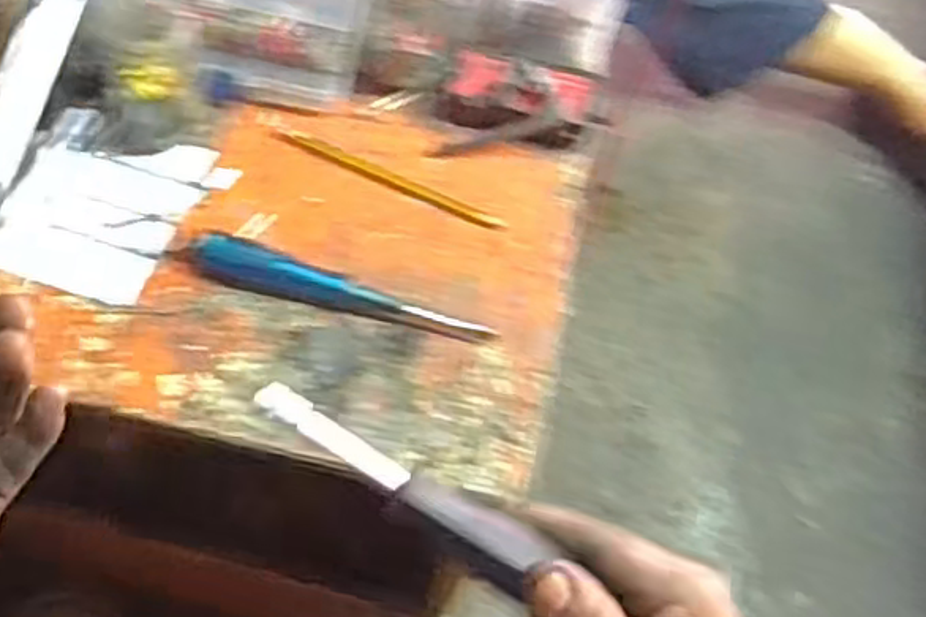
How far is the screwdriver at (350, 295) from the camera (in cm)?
66.4
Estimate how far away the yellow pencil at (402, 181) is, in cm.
72.5
